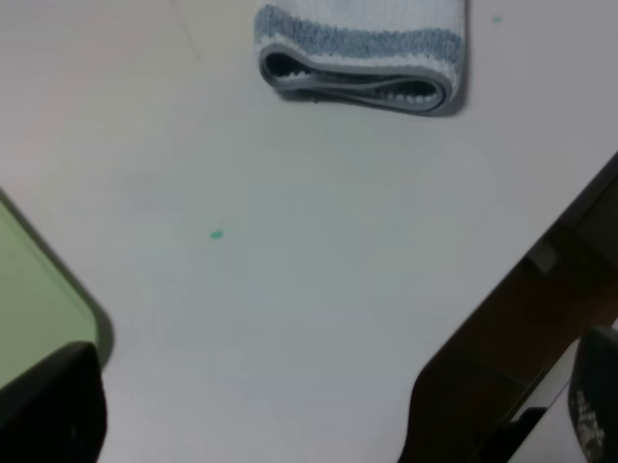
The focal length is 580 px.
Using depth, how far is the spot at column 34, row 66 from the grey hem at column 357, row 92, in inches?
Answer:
approx. 10.4 inches
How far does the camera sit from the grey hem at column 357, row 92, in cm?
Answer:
approx. 46.9 centimetres
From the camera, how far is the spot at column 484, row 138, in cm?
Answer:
approx. 46.5 centimetres
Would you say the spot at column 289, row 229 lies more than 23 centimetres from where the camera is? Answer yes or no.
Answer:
yes
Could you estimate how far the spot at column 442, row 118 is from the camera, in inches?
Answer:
approx. 18.6 inches
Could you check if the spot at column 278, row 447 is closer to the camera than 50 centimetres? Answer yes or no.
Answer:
yes
